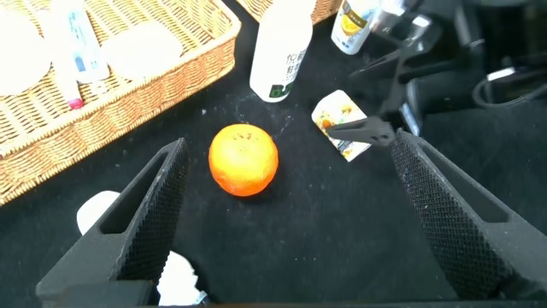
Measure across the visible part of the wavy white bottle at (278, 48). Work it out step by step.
Actual size ≈ 5.6 cm
Edges: (256, 44), (304, 53)
Size in pixels = sqrt((304 - 256)^2 + (53 - 44)^2) = 49 px
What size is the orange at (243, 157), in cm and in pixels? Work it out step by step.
Actual size ≈ 7.2 cm
Edges: (243, 124), (243, 196)
Size in pixels = 196 - 124 = 72 px
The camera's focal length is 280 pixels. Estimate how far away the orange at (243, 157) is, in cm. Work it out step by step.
Distance from the camera = focal length * actual size / size in pixels = 280 * 7.2 / 72 = 28.0 cm
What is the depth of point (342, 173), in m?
0.348
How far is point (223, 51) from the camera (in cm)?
34.4
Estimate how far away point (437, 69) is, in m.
0.243
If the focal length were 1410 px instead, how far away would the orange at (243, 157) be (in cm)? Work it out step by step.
Distance from the camera = focal length * actual size / size in pixels = 1410 * 7.2 / 72 = 141.0 cm
